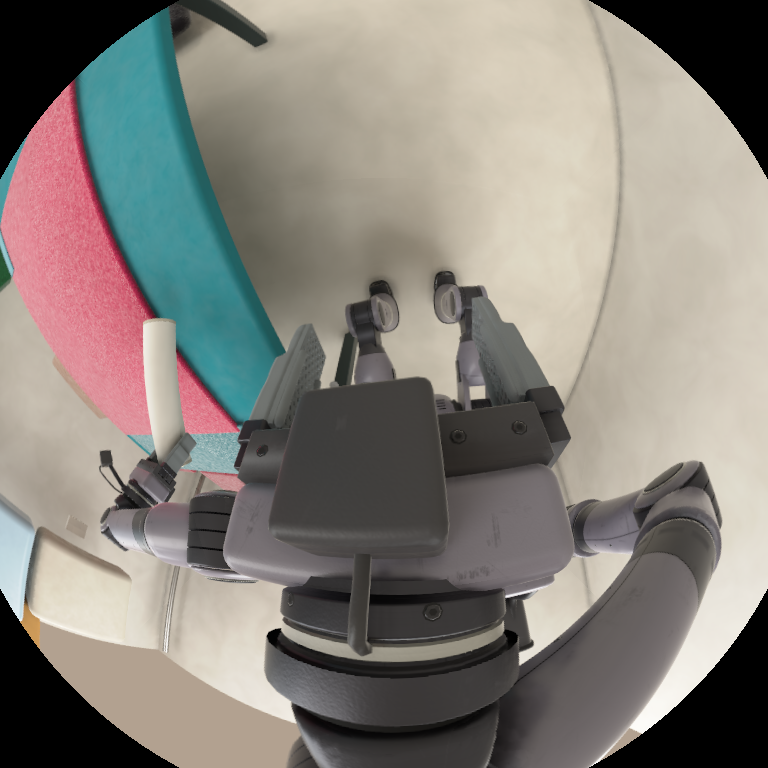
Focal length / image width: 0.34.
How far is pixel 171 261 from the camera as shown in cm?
34.0

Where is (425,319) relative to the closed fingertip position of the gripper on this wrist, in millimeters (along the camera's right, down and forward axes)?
(199, -285, 1104)

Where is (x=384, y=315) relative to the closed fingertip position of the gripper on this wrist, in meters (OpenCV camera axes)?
(-0.004, -0.190, 0.683)

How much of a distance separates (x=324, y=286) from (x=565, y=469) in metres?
2.185

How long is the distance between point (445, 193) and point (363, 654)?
1.150 m

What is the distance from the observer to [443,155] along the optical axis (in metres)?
0.706

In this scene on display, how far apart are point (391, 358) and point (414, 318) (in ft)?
0.926

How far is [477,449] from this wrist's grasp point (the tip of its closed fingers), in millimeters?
105

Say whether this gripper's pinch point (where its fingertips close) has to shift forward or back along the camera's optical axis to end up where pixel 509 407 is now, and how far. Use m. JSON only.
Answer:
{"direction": "back", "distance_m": 0.084}

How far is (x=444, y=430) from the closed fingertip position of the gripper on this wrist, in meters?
0.097

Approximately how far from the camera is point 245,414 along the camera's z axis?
25.98 inches

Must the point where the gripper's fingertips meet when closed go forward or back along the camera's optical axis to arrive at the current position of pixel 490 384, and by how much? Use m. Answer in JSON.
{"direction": "back", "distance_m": 0.034}

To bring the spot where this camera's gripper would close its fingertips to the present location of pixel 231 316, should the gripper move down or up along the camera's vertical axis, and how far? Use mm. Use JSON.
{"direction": "up", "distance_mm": 97}

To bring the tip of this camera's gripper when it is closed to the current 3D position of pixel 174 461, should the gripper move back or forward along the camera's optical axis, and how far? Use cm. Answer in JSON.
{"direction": "forward", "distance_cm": 17.2}

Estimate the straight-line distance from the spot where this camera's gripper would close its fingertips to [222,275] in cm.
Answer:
39.8

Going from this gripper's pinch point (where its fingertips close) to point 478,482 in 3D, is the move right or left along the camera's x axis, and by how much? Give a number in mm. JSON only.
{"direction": "right", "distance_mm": 17}

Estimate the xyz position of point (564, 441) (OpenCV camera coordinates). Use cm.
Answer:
(5.8, 1.8, 6.9)

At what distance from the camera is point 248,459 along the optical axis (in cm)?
7.6

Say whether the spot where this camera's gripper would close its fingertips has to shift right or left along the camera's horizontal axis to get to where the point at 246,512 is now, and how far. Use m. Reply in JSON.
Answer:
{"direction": "left", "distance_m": 0.045}

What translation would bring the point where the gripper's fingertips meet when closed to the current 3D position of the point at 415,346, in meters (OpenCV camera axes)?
(0.162, -0.166, 1.226)
